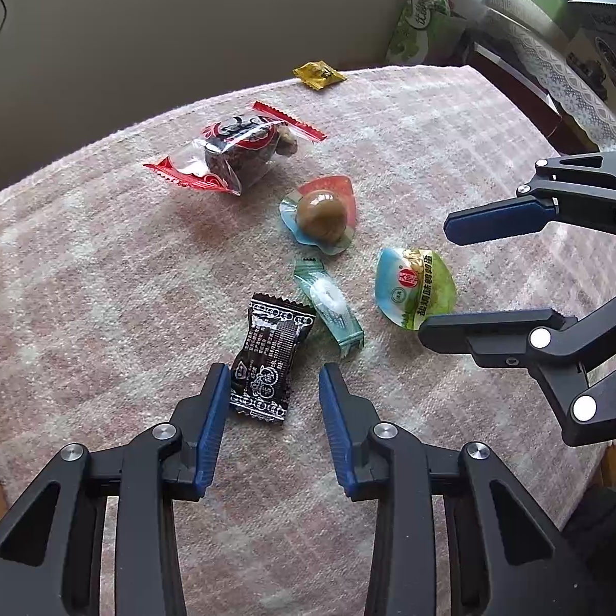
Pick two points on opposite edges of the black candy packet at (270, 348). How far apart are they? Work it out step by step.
Real span ≈ 5.1 cm
Endpoints: (251, 417), (285, 299)
Span in pixels = √((285 − 251)² + (417 − 299)²) = 123 px
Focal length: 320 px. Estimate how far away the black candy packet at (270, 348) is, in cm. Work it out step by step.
Depth = focal length × real span / span in pixels = 320 × 5.1 / 123 = 13.3 cm
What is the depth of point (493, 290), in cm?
16.1
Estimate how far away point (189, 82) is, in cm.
51.5
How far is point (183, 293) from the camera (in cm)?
13.9
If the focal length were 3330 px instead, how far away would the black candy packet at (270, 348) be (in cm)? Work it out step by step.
Depth = focal length × real span / span in pixels = 3330 × 5.1 / 123 = 138.1 cm
